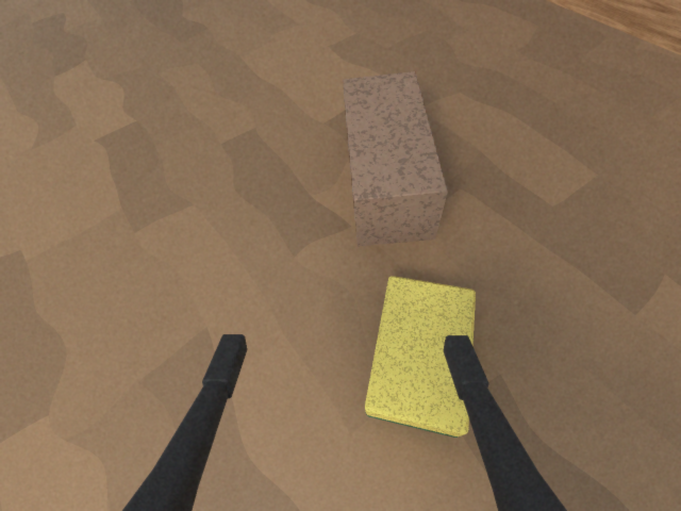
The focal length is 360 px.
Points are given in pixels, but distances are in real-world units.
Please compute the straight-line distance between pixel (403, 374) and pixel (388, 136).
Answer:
173 mm
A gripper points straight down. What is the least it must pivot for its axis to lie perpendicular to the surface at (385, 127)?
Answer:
0 degrees
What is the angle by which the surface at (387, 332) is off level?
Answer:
1 degree
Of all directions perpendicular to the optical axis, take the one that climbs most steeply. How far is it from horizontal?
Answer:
31 degrees
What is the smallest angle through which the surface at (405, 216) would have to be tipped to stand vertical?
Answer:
0 degrees
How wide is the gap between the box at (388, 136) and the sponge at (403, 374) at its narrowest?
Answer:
42 mm
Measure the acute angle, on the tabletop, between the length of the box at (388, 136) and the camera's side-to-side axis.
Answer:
87 degrees
